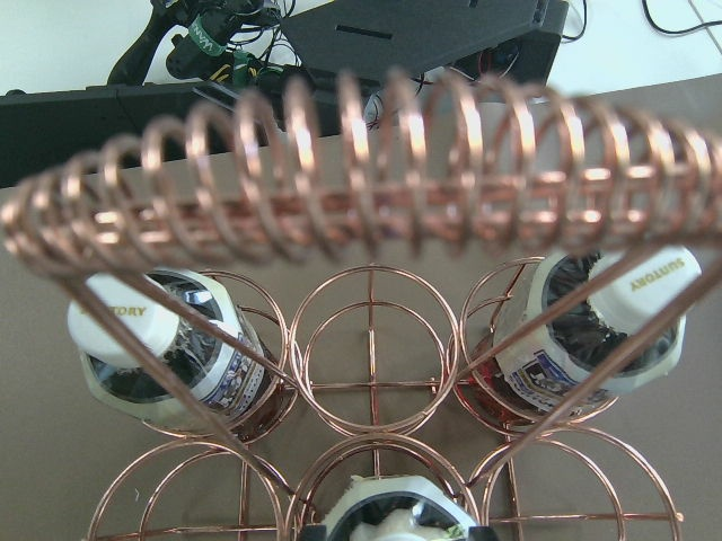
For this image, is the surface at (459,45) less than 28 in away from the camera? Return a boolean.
true
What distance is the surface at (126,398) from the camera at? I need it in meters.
0.191
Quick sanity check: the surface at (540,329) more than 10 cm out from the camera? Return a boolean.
true
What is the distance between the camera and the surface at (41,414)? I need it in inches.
14.3
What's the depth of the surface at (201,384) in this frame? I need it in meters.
0.197
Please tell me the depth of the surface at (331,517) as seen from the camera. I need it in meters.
0.180
